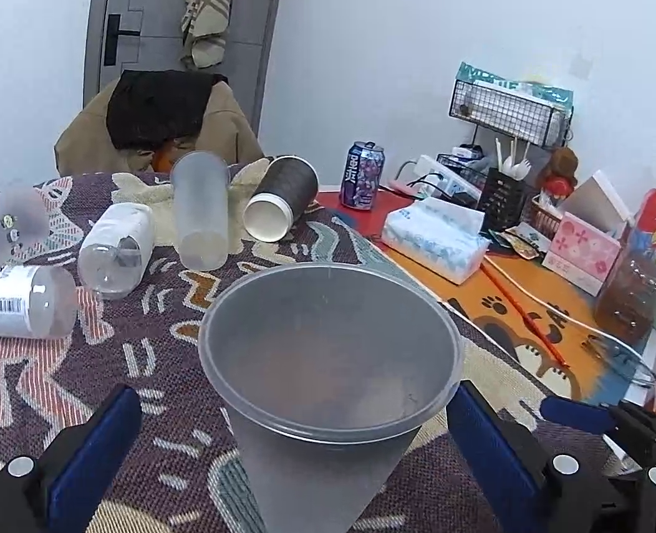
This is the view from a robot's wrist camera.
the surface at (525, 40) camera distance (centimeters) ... 76
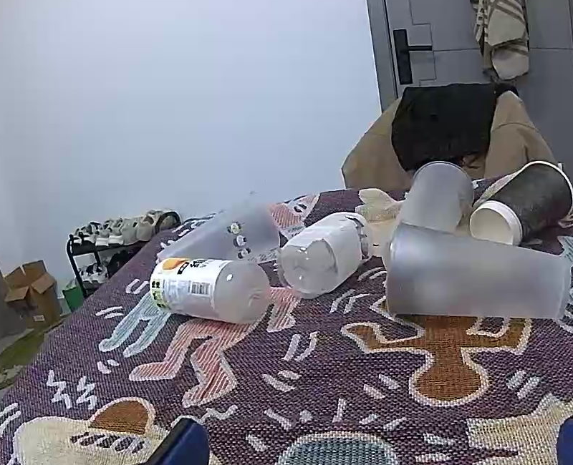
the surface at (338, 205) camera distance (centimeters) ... 67
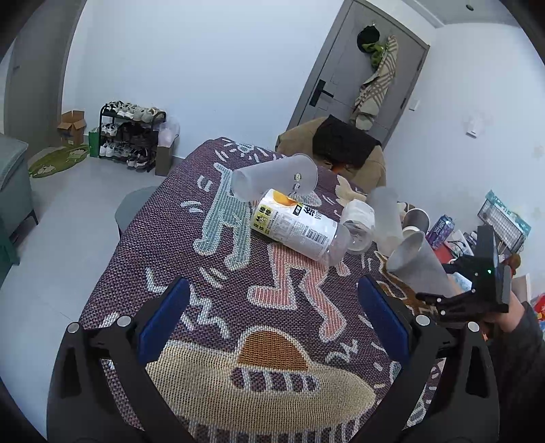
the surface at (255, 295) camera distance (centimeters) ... 22
